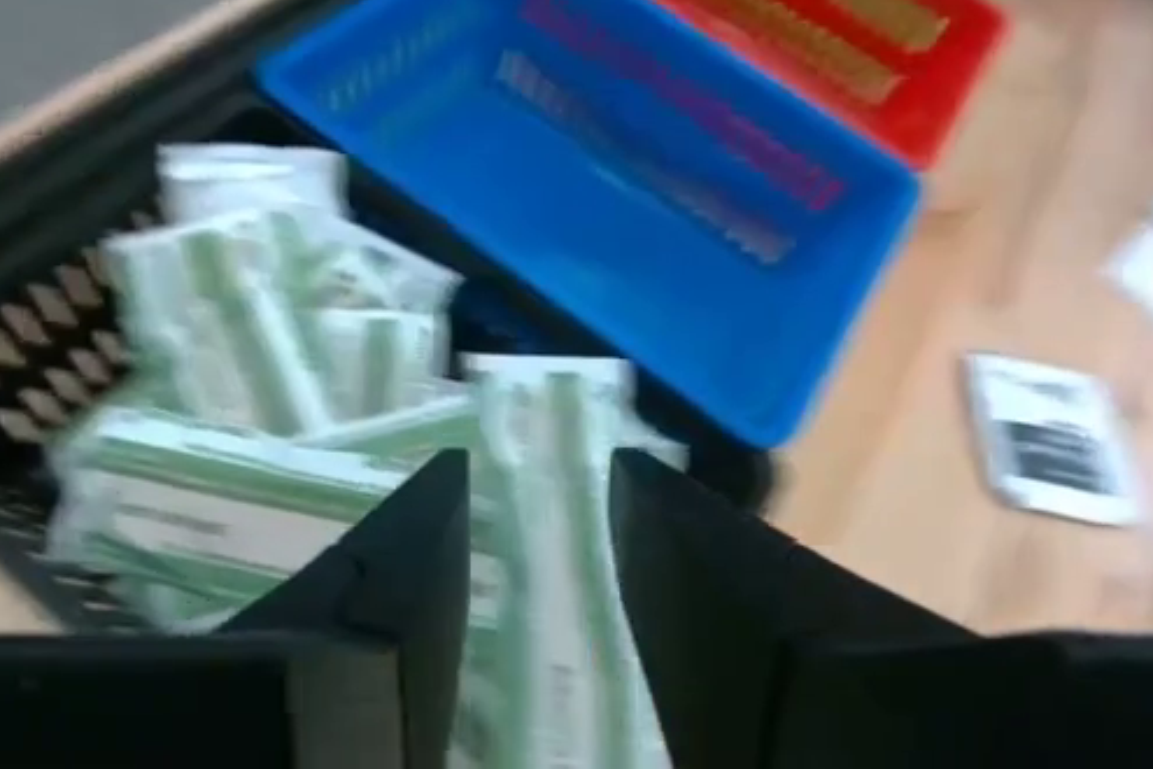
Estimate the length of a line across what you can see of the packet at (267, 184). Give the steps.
True span ≈ 4.0 cm
Edges: (161, 184), (343, 184)
Span in the image = 343 − 161 = 182 px
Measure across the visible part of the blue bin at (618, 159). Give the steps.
True span ≈ 15.1 cm
Edges: (361, 2), (852, 320)
Span in the image = √((852 − 361)² + (320 − 2)²) = 585 px
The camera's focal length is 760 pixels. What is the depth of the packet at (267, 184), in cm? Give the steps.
Depth = focal length × true span / span in the image = 760 × 4.0 / 182 = 16.7 cm
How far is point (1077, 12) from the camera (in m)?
0.40
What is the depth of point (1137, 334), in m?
0.29
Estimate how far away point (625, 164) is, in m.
0.26
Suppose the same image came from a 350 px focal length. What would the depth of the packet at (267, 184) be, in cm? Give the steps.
Depth = focal length × true span / span in the image = 350 × 4.0 / 182 = 7.7 cm
